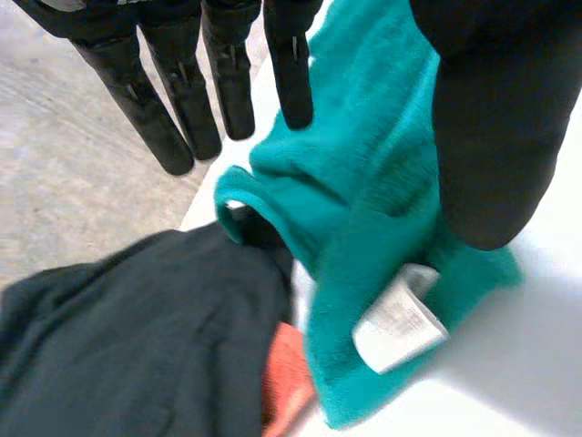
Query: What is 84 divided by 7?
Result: 84 divided by 7 is 12.
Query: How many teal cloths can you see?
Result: I can see one teal cloth.
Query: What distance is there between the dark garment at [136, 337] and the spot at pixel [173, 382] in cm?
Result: The distance of the dark garment at [136, 337] from the spot at pixel [173, 382] is about 5.7 centimetres.
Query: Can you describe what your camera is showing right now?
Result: I see my black gripper fingers reaching in from the top, above a crumpled teal cloth lying on a white surface. A small white item rests on the teal cloth, with a dark cloth and a bit of red-orange fabric beside it. A speckled grey-beige surface, perhaps the floor, shows at the left.
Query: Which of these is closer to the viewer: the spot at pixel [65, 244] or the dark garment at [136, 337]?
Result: Weighing the spot at pixel [65, 244] against the dark garment at [136, 337] for camera distance, the nearer is the dark garment at [136, 337].
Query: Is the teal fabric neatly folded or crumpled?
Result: The teal fabric is crumpled.
